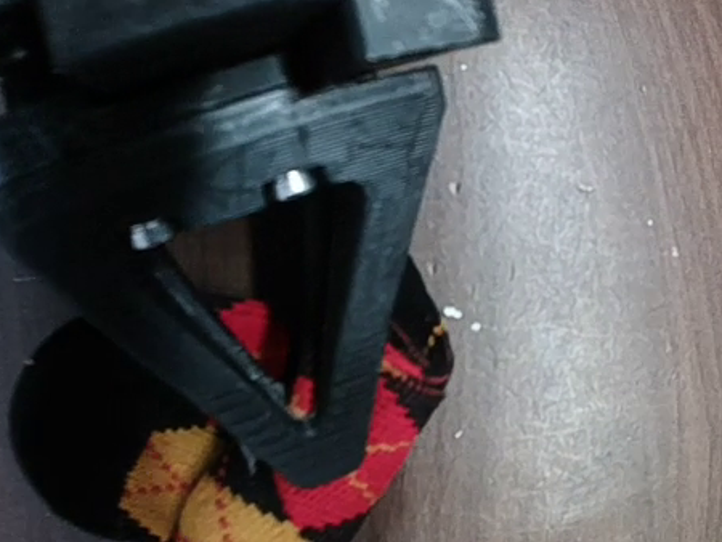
The distance from the camera to point (191, 90) is 64 millimetres.
The distance from the camera to point (113, 462) is 118 millimetres.
The distance from the camera to point (105, 173) is 63 millimetres.
The distance from the camera to point (275, 58) is 66 millimetres.
The distance from the camera to point (141, 191) is 66 millimetres.
The distance from the camera to point (580, 372) is 137 millimetres.
The range from the camera to point (594, 218) is 140 millimetres.
Point (275, 58) lies at a distance from point (105, 173) of about 26 millimetres.
